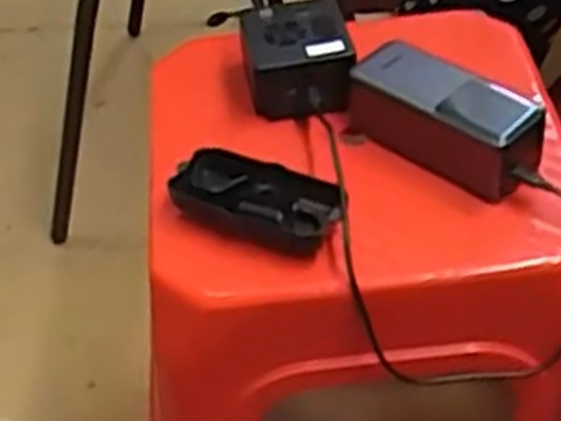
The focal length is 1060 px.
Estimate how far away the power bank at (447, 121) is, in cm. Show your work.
Opposite edges: (351, 76), (539, 163)
Physical size ≈ 13.9 cm
Size in the image = √((539 - 351)² + (163 - 76)²) = 207 px
Depth = focal length × physical size / size in the image = 1060 × 13.9 / 207 = 71.2 cm
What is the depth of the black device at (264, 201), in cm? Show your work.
Opposite edges: (173, 173), (334, 224)
Physical size ≈ 10.7 cm
Size in the image = √((334 - 173)² + (224 - 173)²) = 169 px
Depth = focal length × physical size / size in the image = 1060 × 10.7 / 169 = 67.1 cm
